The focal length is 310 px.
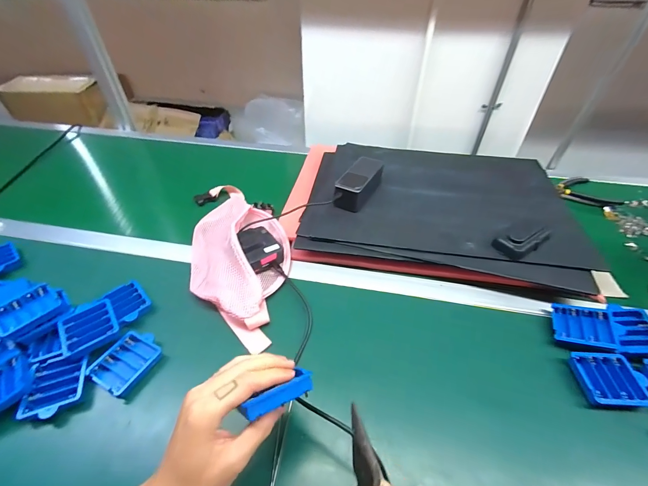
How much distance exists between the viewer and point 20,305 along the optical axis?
0.424 metres

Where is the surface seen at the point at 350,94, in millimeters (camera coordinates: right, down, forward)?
(91, -505, 1039)

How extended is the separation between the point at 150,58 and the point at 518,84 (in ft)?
5.059

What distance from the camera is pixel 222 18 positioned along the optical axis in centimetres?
133.4

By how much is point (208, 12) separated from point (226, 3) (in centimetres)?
8.4

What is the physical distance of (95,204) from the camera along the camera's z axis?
143.2cm

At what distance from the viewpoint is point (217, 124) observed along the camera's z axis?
1494 mm

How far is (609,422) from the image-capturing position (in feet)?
1.159

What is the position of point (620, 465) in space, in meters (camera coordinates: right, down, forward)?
(0.315, 0.236, 0.325)

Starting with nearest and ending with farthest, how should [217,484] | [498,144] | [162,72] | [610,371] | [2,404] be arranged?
[217,484], [2,404], [610,371], [498,144], [162,72]

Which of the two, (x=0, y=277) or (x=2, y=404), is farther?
(x=0, y=277)

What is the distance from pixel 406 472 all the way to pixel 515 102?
107.8 centimetres

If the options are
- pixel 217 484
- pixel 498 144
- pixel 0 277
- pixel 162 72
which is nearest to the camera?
pixel 217 484

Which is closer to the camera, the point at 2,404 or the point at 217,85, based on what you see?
the point at 2,404

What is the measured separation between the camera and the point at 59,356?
15.71 inches

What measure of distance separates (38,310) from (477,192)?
0.758m

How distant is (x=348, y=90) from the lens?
1033 millimetres

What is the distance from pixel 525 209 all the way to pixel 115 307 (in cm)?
70.0

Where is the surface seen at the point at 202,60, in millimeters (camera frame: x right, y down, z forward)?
(-579, -866, 1457)

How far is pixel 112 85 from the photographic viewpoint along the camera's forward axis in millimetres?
832

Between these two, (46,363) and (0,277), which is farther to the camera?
(0,277)

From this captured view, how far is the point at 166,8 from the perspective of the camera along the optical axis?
1270 mm

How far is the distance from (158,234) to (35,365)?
4.036ft
